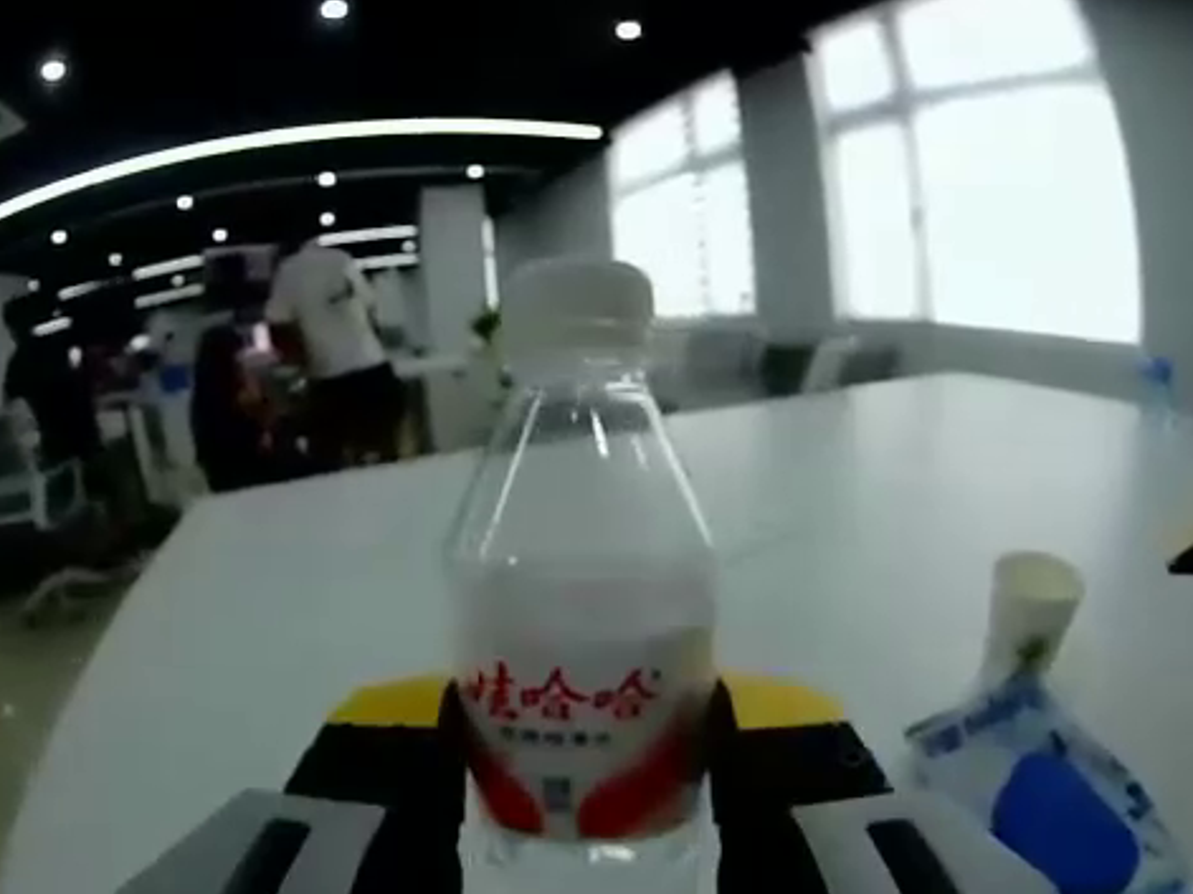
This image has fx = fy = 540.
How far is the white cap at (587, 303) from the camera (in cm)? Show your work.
Real size ≈ 2.7 cm
Endpoints: (501, 308), (651, 301)
Apparent size = √((651 - 501)² + (308 - 301)²) = 150 px
Depth = focal length × real size / apparent size = 540 × 2.7 / 150 = 9.7 cm
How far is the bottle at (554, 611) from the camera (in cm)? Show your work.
Real size ≈ 4.5 cm
Endpoints: (459, 616), (715, 603)
Apparent size = √((715 - 459)² + (616 - 603)²) = 256 px
Depth = focal length × real size / apparent size = 540 × 4.5 / 256 = 9.5 cm
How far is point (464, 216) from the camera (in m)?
5.235
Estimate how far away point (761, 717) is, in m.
0.084
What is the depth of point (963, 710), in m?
0.221
